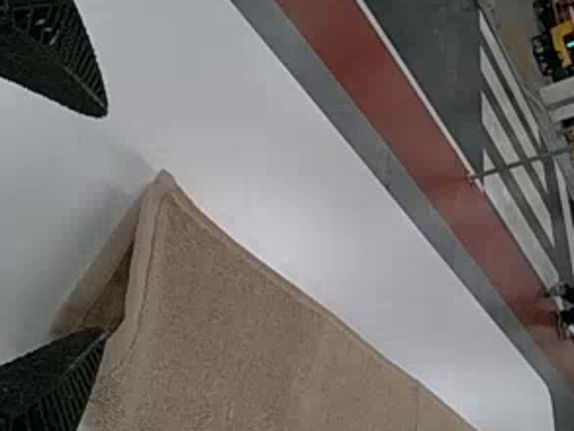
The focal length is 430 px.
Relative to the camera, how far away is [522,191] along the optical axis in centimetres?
476.4

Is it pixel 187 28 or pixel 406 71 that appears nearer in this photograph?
pixel 187 28

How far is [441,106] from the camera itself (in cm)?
350.7

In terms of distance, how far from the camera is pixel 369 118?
2.455 m

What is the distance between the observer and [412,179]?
2689mm

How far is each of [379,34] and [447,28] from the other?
5.911ft

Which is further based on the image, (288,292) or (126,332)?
(288,292)

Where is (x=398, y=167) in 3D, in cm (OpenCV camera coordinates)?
(67.1, -28.9, 258.4)

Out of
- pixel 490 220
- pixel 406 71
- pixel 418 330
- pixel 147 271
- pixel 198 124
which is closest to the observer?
pixel 147 271

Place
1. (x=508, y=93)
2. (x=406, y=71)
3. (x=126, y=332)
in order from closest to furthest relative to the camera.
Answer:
(x=126, y=332) → (x=406, y=71) → (x=508, y=93)

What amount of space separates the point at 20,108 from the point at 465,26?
5.504 meters

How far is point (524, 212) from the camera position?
15.172ft

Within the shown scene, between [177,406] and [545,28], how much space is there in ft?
31.296

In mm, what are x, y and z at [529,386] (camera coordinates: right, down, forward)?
(472, 334, 828)

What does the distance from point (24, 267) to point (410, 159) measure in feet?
8.902

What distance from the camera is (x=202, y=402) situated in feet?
0.953

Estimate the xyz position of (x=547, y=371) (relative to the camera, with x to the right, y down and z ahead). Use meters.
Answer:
(2.358, 1.414, 3.862)

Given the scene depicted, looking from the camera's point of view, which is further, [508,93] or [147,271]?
[508,93]

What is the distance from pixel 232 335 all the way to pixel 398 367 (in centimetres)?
25.3

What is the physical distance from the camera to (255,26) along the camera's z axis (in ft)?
6.106

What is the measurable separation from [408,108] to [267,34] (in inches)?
54.42

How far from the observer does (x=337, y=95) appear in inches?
88.48

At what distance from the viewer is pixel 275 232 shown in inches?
15.55
